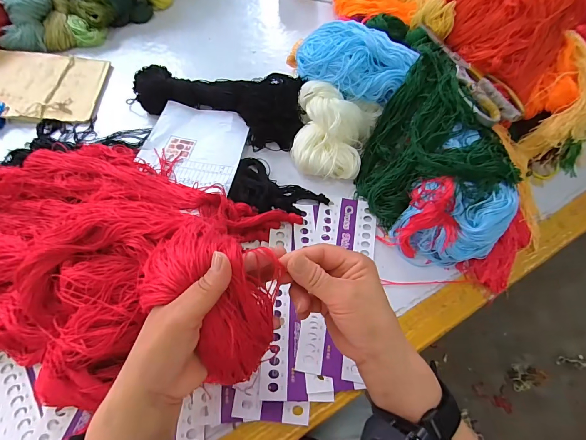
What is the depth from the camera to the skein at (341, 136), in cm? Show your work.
Edge pixels: (333, 86), (300, 172)
Physical span across the line of sight ≈ 14.2 cm
Span in the image = √((333 - 300)² + (172 - 86)²) = 92 px
Focal length ≈ 310 px
Distance = focal length × physical span / span in the image = 310 × 14.2 / 92 = 47.8 cm
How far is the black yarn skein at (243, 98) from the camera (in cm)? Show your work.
Edge pixels: (135, 99), (301, 110)
Physical span across the line of sight ≈ 27.5 cm
Span in the image = √((301 - 135)² + (110 - 99)²) = 166 px
Distance = focal length × physical span / span in the image = 310 × 27.5 / 166 = 51.4 cm
